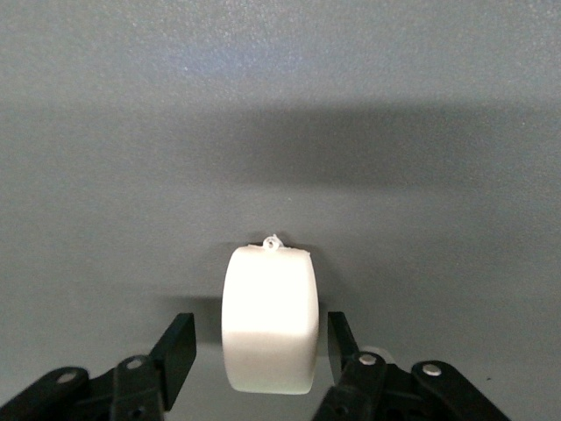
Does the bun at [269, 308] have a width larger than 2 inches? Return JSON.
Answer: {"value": false}
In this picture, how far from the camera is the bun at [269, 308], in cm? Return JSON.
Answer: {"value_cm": 13.1}
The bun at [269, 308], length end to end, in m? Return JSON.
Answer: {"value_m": 0.065}
